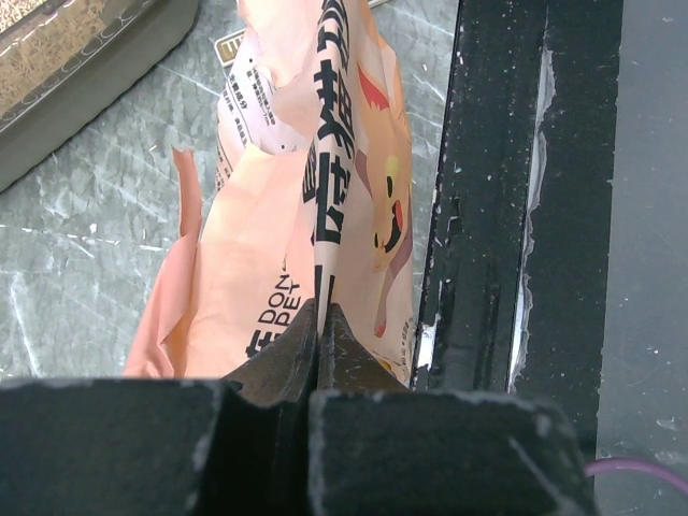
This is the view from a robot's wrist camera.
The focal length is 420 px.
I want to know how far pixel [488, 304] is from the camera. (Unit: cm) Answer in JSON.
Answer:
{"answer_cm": 28.4}
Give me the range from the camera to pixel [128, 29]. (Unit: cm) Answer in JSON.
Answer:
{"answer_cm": 27.6}
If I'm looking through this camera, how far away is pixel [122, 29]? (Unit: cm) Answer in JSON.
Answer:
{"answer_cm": 27.2}
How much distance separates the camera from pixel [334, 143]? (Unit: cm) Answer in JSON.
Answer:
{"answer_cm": 12.4}
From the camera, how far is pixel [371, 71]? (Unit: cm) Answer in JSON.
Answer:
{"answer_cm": 17.5}
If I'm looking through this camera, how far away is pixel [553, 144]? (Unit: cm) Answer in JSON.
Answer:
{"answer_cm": 29.2}
